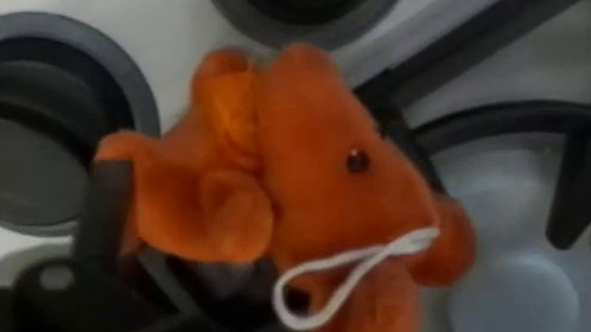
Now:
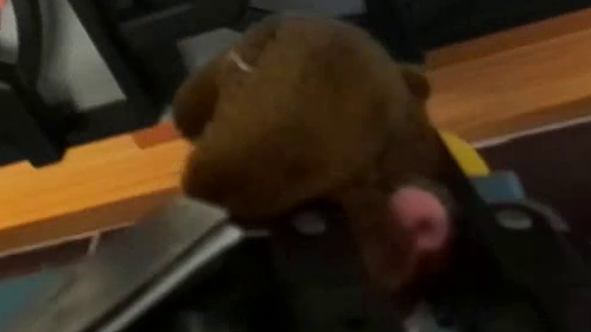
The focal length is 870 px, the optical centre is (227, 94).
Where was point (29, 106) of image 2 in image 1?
out of view
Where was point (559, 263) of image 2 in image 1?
on the gripper
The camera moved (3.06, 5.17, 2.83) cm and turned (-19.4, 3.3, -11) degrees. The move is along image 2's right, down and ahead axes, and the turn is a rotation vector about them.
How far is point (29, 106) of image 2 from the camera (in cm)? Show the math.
Match in image 1: out of view, so can't triangulate
Depth by eye: about 24.3 cm
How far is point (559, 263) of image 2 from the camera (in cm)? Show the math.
Match in image 1: it moves with the camera, so can't triangulate
Depth by eye: about 11.1 cm
